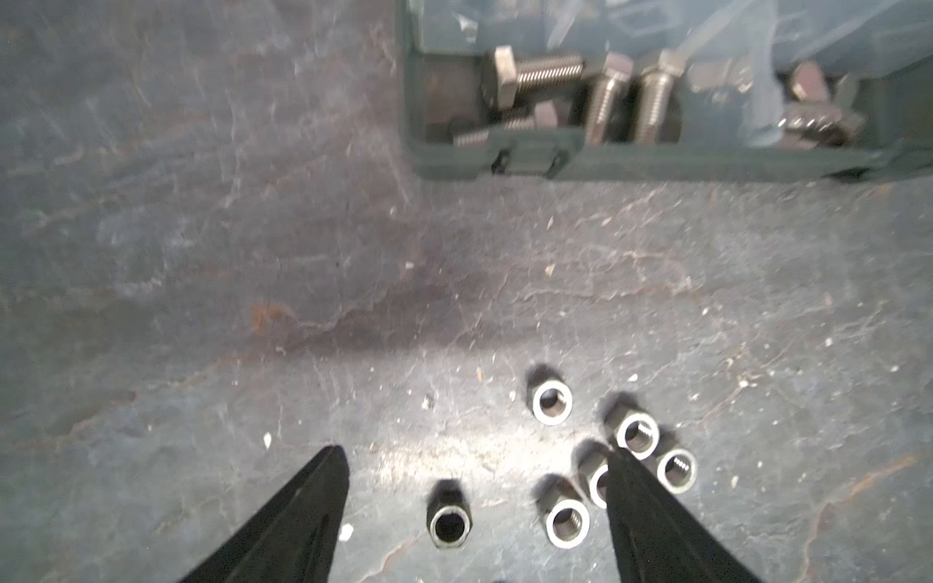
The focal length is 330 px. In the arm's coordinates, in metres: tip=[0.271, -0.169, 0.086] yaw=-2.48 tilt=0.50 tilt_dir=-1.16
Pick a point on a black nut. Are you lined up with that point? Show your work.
Black nut: pixel (448, 525)
Going straight down, the gripper lands at: (448, 385)
Offset right in the picture ≈ -0.001 m
Offset up in the picture ≈ -0.064 m
Picture right, in the arm's axes = (cos(yaw), sin(yaw)) = (cos(-2.48), sin(-2.48)) = (-0.789, -0.614)
Picture up, in the arm's axes = (-sin(yaw), cos(yaw)) = (0.614, -0.789)
Move = offset right * picture right + offset up * picture up = -0.001 * (-0.789, -0.614) + (-0.064) * (0.614, -0.789) = (-0.039, 0.051) m
New position = tip + move = (0.271, -0.169) + (-0.039, 0.051) = (0.232, -0.118) m
Distance to move = sqrt((-0.039)^2 + 0.051^2) = 0.064 m
Lined up (within 0.02 m)? 0.064 >= 0.02, so no
